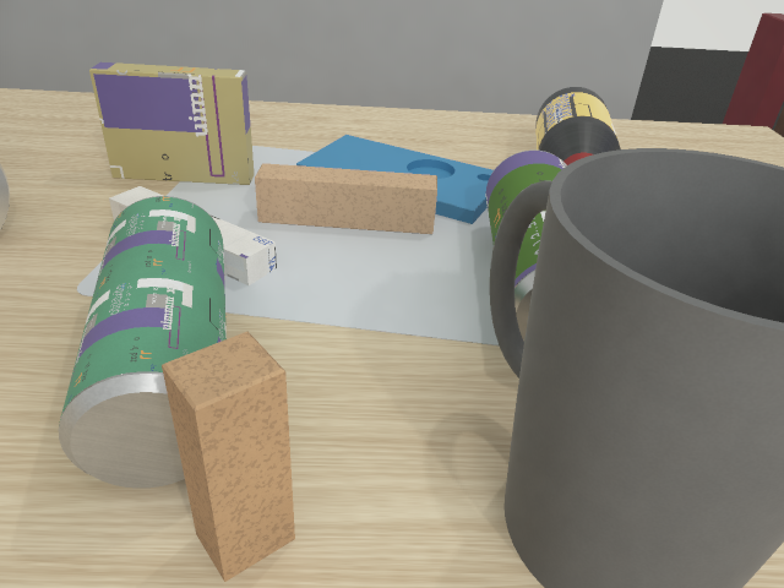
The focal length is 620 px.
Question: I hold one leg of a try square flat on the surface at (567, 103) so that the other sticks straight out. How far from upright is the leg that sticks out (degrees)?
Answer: 23

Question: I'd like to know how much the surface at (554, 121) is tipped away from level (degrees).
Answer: 46

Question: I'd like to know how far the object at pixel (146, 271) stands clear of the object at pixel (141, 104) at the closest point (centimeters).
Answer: 11.9

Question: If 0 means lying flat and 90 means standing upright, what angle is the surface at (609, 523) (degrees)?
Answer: 86

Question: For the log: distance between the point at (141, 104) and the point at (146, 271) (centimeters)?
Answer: 20.4

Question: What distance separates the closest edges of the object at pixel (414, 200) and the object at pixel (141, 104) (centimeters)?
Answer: 3.6

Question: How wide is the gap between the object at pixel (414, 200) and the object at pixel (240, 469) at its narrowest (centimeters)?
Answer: 20.0

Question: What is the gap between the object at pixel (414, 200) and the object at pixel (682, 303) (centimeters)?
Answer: 13.2

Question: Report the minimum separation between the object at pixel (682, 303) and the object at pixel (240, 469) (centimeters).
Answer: 6.7

